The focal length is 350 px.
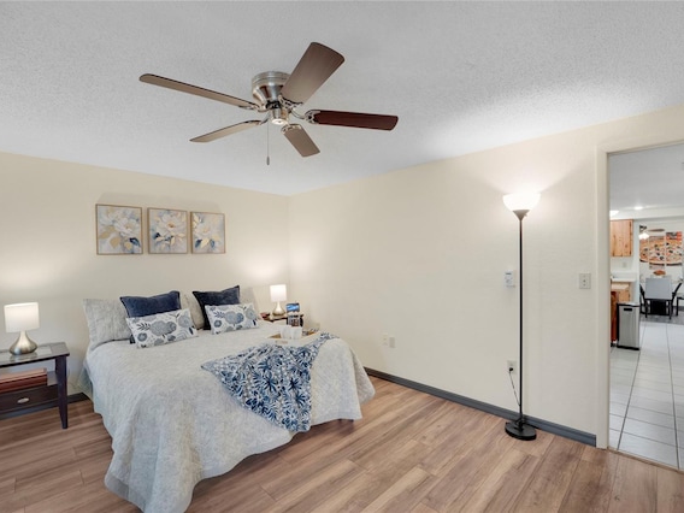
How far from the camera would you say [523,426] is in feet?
8.95

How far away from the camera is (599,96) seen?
2058 millimetres

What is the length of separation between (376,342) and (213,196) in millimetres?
2676

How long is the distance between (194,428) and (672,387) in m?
4.49

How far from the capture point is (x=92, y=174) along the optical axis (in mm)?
3499

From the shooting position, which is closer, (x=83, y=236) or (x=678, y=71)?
(x=678, y=71)

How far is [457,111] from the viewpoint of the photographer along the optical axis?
7.45 feet

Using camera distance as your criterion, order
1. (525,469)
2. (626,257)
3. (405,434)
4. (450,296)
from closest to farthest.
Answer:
1. (525,469)
2. (405,434)
3. (450,296)
4. (626,257)

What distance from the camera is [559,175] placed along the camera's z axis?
2648mm

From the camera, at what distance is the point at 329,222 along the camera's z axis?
14.8 feet

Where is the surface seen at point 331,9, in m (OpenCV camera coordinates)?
(-0.04, -0.96, 1.35)

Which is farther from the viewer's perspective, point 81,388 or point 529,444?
point 81,388

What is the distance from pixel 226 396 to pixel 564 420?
2.52 metres

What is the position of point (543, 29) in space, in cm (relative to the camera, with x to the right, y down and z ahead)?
(87, -97, 146)

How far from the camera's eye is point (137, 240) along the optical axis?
3.77m

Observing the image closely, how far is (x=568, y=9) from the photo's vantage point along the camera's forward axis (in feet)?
4.40

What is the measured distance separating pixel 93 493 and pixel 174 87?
7.78ft

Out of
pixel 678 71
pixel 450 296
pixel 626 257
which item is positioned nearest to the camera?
pixel 678 71

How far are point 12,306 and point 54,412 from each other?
1.14 meters

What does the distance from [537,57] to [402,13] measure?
76cm

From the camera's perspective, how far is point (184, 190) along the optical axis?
4108 millimetres

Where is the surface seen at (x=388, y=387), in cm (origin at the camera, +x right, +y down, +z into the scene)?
(50, 141, 371)
